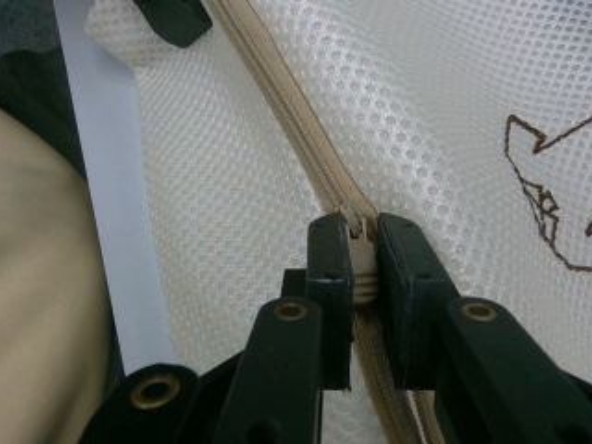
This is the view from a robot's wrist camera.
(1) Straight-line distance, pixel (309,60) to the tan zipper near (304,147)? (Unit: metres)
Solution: 0.022 metres
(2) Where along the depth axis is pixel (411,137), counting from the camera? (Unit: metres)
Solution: 0.097 metres
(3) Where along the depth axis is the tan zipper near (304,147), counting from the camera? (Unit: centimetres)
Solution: 10.4 centimetres
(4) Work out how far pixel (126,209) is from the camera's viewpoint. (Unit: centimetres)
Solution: 18.5 centimetres
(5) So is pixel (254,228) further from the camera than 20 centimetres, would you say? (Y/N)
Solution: N
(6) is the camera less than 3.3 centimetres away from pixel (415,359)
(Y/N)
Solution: N
